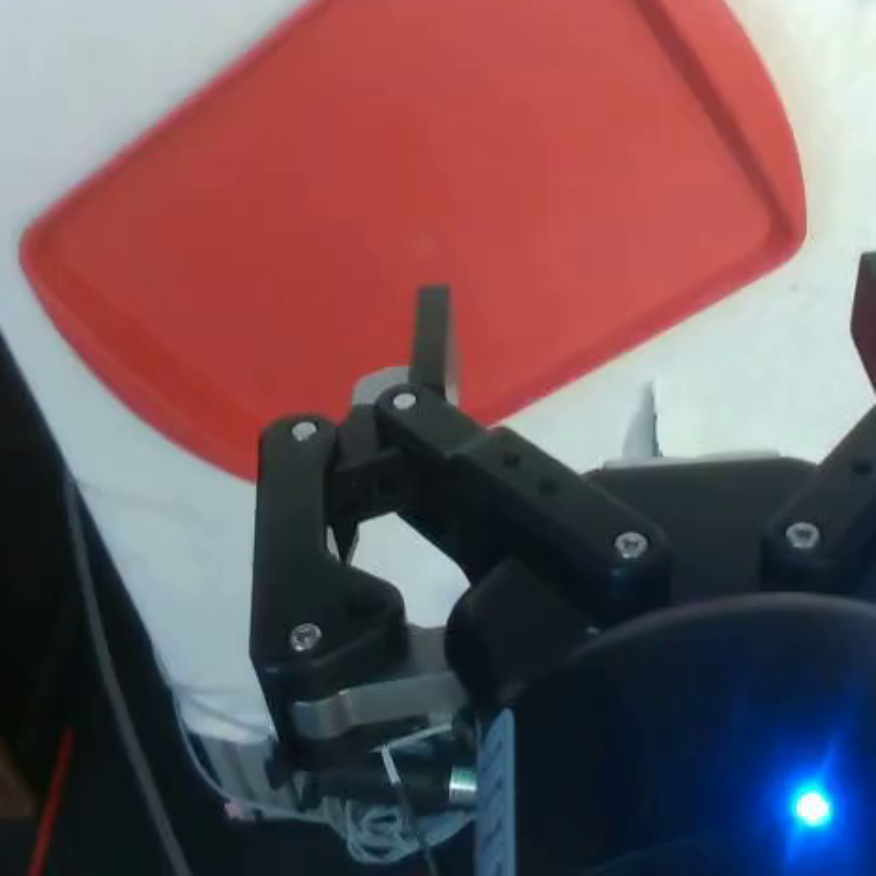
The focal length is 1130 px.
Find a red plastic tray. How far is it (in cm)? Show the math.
Position in the image: (558, 146)
Endpoints: (100, 375), (738, 27)
Apparent span = sqrt((738 - 100)^2 + (375 - 27)^2) = 727 px
Actual span ≈ 37.9 cm
Distance from the camera = focal length * actual span / apparent span = 1130 * 37.9 / 727 = 58.9 cm
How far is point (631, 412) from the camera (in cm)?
70.3
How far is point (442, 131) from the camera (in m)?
0.564
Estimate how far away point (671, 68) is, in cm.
54.1
